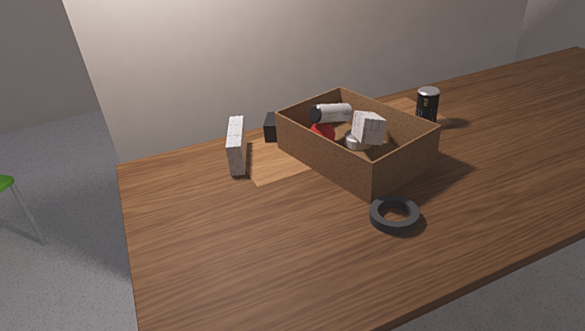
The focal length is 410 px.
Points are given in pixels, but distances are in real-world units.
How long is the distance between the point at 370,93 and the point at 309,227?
1.11 meters

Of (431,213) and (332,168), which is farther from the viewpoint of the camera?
(332,168)

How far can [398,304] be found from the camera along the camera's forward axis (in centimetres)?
74.1

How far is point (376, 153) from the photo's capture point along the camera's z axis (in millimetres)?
1176

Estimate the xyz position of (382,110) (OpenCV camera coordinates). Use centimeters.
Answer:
(26.6, -16.2, 118.7)

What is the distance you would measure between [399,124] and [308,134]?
0.28 metres

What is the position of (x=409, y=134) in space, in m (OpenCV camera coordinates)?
(0.331, -0.088, 1.140)

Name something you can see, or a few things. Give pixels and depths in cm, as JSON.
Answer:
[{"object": "can", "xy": [427, 103], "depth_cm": 122.4}, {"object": "box", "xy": [237, 146], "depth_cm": 108.4}]

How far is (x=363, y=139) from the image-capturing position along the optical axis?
1.07m

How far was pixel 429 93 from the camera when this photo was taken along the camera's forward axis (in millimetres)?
1214

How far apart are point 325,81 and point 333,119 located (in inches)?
24.38

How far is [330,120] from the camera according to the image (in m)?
1.17

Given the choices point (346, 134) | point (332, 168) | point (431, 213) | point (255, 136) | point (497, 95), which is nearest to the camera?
point (431, 213)

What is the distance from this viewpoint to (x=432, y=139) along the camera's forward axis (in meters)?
1.05

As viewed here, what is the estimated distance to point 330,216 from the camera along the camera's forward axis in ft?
3.15

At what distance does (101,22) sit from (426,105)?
1053mm

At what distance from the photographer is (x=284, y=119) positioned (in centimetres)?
115.1

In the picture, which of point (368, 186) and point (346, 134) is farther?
point (346, 134)
